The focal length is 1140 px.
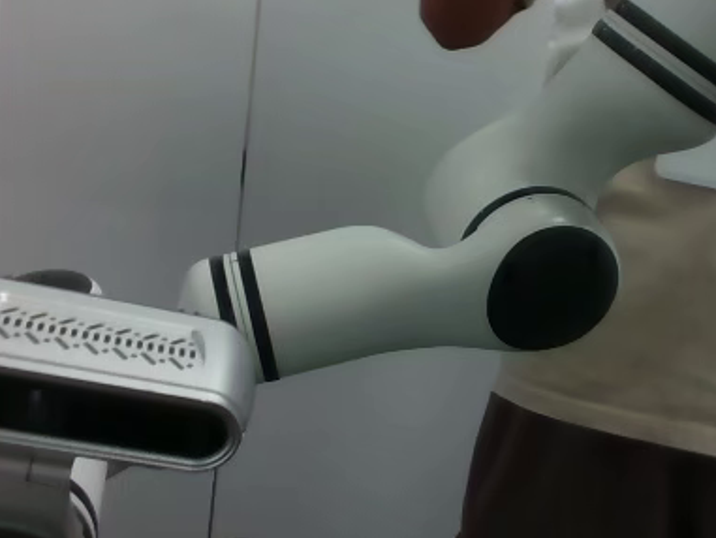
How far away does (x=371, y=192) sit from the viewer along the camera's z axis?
1281 millimetres

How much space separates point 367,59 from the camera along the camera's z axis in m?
1.241

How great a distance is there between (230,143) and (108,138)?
0.413 ft

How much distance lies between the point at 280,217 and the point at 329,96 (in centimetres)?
14.3

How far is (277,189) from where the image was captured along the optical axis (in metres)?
1.252

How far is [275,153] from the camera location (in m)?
1.242

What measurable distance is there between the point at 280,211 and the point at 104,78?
23.5 cm

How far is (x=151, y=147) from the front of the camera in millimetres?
1200

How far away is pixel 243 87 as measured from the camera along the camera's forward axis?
1.211 m

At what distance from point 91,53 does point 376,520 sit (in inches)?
25.81

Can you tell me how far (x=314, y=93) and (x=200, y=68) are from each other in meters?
0.126

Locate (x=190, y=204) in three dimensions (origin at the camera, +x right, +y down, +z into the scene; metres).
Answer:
(-0.178, -0.070, 1.228)

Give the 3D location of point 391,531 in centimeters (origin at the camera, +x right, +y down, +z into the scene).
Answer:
(4.2, 32.3, 143.2)

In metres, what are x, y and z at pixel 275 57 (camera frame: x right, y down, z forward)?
(-0.088, -0.225, 1.214)

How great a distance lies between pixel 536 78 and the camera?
1301mm

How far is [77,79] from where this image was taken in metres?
1.159

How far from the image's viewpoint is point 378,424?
1381 mm

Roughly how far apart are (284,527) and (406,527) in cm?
15.6
